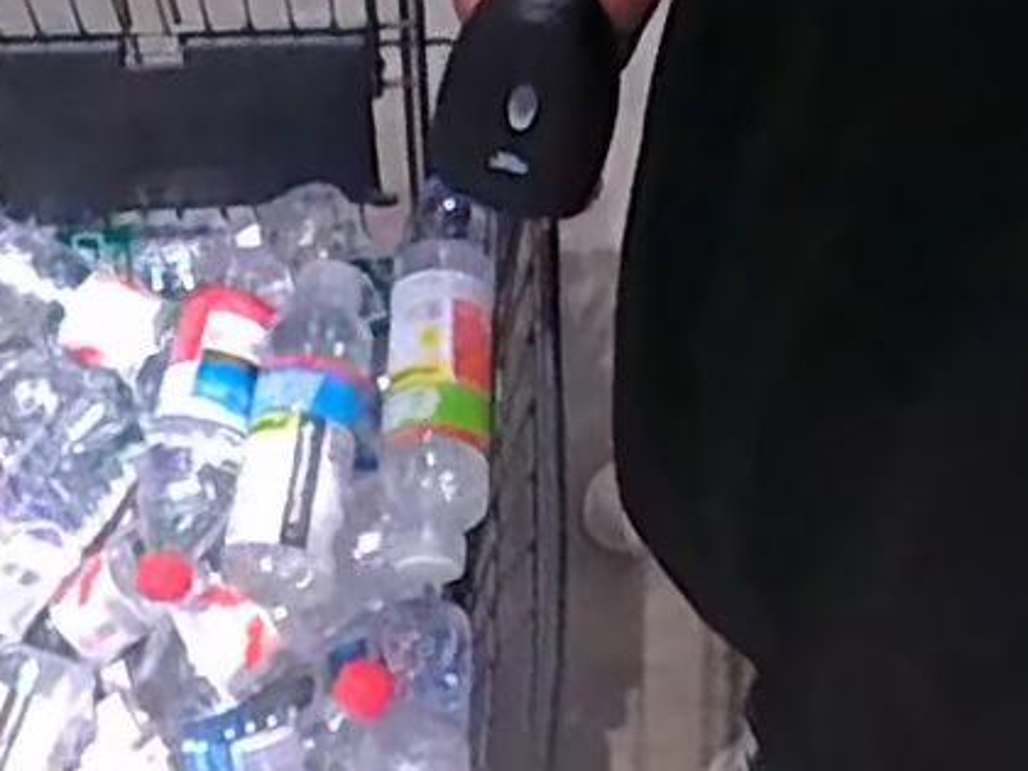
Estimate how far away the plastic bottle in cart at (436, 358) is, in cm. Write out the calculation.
Edges: (446, 188), (429, 586)
Physical size ≈ 24.2 cm
Size in pixels = √((446 − 429)² + (586 − 188)²) = 398 px
Focal length ≈ 1460 px
Depth = focal length × physical size ÷ size in pixels = 1460 × 24.2 ÷ 398 = 88.8 cm
